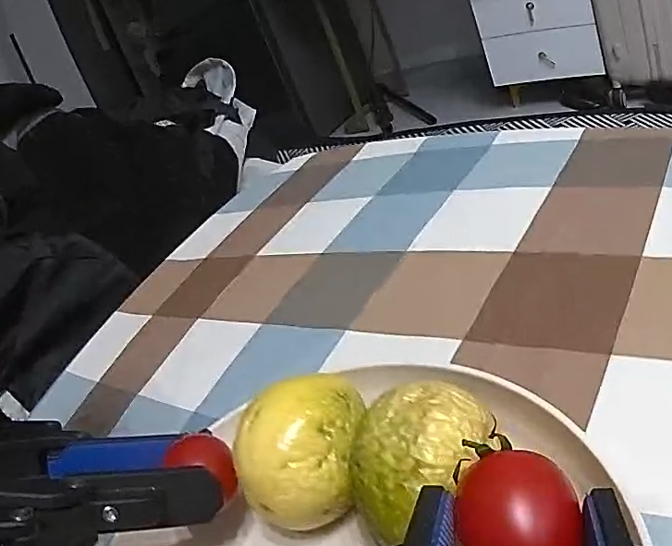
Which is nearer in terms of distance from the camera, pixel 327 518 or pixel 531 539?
pixel 531 539

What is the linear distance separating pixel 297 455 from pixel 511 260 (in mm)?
154

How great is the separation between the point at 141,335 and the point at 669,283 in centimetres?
34.0

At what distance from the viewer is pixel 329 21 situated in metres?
1.986

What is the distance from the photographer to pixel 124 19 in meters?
2.308

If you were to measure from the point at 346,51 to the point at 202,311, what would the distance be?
1.923 metres

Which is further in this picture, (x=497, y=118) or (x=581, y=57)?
(x=497, y=118)

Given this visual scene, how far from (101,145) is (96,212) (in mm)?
116

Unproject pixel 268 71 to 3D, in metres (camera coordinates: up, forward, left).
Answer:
(0.723, 1.970, 0.280)

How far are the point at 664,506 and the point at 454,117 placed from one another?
1.771m

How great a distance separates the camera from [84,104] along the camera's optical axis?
8.899 feet

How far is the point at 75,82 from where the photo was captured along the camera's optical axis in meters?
2.663

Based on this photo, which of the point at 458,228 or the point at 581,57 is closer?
the point at 458,228

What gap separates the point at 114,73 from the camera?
251.7 cm

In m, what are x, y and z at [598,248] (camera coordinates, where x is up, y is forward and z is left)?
(0.014, 0.248, -0.122)

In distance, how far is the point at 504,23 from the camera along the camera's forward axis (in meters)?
1.479

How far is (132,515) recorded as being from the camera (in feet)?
0.521

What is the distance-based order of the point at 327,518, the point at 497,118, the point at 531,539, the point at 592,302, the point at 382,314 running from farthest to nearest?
1. the point at 497,118
2. the point at 382,314
3. the point at 592,302
4. the point at 327,518
5. the point at 531,539

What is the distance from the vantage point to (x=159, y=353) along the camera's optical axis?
1.181 feet

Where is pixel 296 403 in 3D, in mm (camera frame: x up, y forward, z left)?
(-40, 175, 13)

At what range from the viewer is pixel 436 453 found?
139mm

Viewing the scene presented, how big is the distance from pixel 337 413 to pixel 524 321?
3.92 inches

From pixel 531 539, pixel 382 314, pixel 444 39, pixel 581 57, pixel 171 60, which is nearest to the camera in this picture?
pixel 531 539
